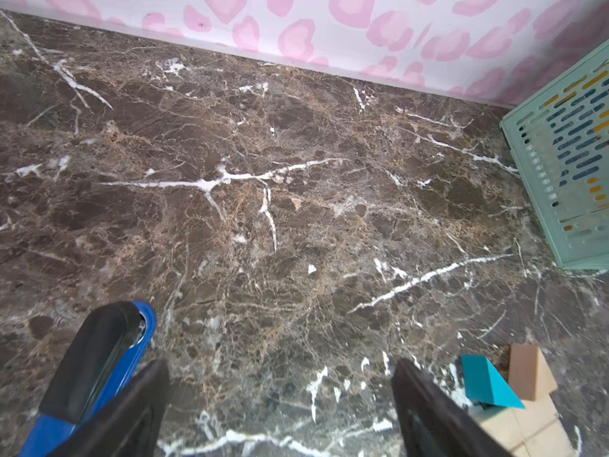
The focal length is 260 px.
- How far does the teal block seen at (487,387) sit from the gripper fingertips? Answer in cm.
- ~28.3 centimetres.
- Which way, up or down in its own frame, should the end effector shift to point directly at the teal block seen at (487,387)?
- Down.
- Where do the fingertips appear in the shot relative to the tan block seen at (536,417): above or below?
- Above.
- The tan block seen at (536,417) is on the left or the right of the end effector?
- Right.
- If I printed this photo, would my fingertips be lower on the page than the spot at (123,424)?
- No.
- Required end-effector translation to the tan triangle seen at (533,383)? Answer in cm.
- 27.2 centimetres to the right, 17.4 centimetres down, 11.2 centimetres forward.
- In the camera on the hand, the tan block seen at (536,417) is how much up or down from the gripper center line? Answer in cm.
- 20.4 centimetres down.
